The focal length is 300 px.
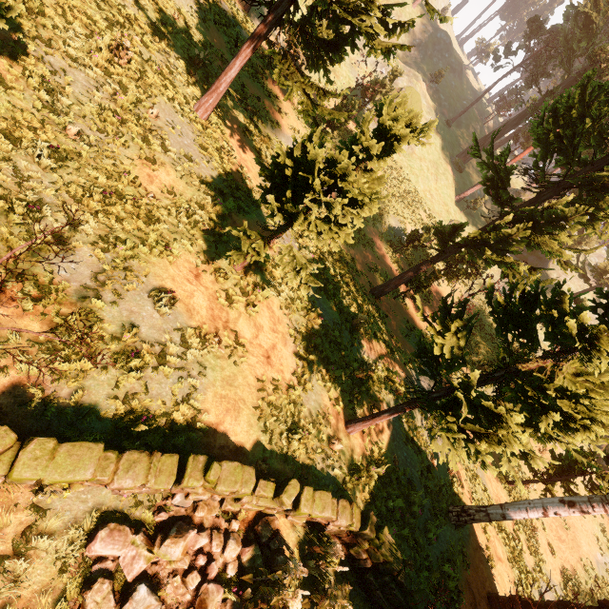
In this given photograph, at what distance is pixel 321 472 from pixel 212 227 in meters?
7.67

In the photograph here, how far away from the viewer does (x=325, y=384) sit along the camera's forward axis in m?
10.0

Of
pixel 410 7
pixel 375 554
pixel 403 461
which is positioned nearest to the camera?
pixel 375 554

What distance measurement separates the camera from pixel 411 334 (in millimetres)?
20266

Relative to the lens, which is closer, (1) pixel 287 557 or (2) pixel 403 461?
(1) pixel 287 557

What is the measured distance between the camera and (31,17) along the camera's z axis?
26.6ft

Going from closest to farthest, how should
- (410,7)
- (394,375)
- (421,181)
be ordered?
(394,375) → (421,181) → (410,7)

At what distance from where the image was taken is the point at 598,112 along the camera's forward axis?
12117mm

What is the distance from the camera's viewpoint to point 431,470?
39.5 ft

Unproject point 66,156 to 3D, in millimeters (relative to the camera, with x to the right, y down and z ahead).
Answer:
(-5409, -3358, 6910)

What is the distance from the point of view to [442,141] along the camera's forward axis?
4684 cm

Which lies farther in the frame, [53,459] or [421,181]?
[421,181]

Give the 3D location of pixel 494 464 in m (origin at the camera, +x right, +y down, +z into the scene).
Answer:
(11.22, 9.48, 18.00)

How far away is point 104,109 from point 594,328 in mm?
12854

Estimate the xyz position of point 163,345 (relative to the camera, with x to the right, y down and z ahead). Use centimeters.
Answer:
(-294, 86, 633)

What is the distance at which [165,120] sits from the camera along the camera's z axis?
10.3 m

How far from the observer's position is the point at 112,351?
18.6 feet

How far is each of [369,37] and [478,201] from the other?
124 ft

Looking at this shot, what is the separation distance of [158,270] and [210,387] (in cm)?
305

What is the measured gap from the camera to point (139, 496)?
16.3 ft

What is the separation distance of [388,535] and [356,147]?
841 centimetres

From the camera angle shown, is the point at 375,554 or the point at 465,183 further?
the point at 465,183

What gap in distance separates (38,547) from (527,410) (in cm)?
828
